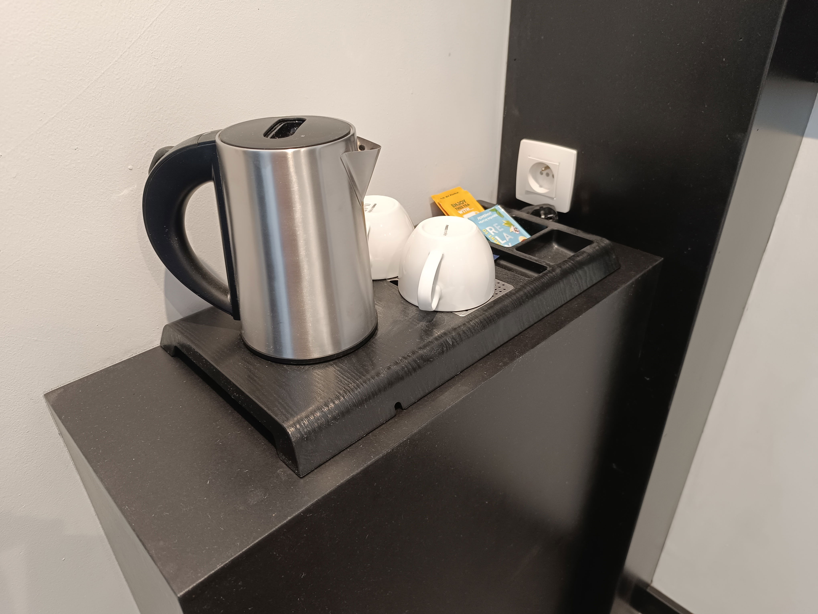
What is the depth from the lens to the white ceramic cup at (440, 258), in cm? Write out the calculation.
Opposite edges: (399, 268), (495, 268)
Real span across the line of sight ≈ 8.9 cm
Span in pixels = 495 − 399 = 96 px
Focal length ≈ 570 px
Depth = focal length × real span ÷ span in pixels = 570 × 8.9 ÷ 96 = 52.8 cm
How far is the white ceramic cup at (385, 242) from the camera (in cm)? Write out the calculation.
Opposite edges: (383, 195), (391, 278)
Real span across the line of sight ≈ 8.5 cm
Span in pixels = √((391 − 383)² + (278 − 195)²) = 83 px
Depth = focal length × real span ÷ span in pixels = 570 × 8.5 ÷ 83 = 58.4 cm
